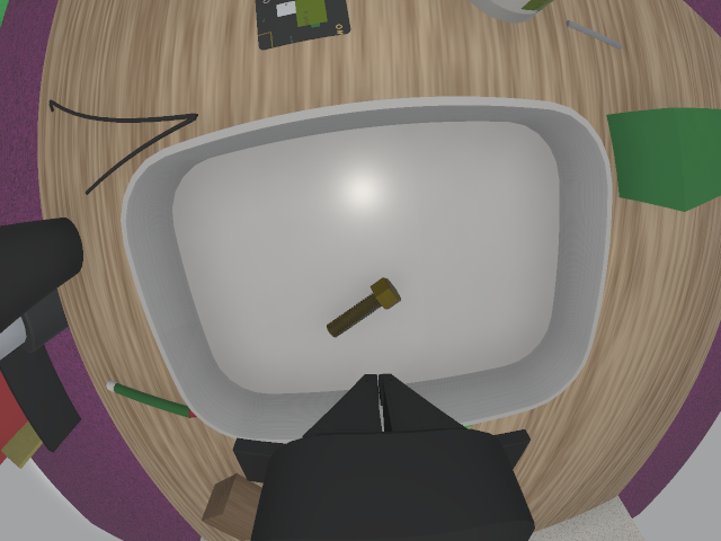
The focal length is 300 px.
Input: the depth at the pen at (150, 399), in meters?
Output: Approximately 0.207 m.
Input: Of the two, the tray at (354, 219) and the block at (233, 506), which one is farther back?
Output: The block.
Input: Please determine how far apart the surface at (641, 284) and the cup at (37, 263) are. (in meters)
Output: Approximately 0.470 m.
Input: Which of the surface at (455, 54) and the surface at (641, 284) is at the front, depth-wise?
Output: The surface at (455, 54).
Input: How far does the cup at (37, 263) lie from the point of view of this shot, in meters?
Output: Approximately 0.120 m.
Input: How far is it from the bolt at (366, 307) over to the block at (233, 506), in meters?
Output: Approximately 0.247 m.
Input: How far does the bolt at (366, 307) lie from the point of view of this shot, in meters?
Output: Approximately 0.169 m.
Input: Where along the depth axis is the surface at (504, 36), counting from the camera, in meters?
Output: Approximately 0.131 m.
